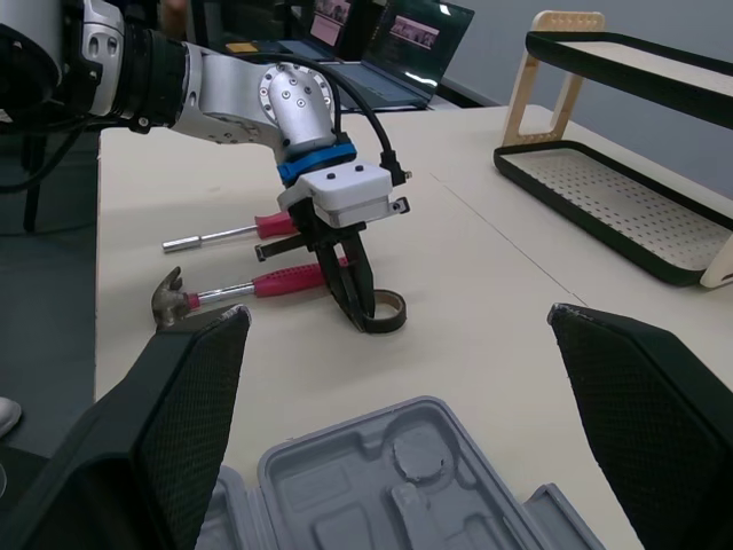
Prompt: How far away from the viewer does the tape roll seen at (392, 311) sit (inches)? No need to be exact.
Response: 14 inches.

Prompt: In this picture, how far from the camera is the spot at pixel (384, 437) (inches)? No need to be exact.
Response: 10 inches.

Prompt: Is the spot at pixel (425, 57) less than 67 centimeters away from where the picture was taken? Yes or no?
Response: No.

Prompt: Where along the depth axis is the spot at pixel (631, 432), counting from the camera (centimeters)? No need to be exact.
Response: 7 centimeters.

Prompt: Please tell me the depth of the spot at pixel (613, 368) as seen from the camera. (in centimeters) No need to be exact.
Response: 8 centimeters.

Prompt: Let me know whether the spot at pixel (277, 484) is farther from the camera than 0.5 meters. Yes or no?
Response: No.

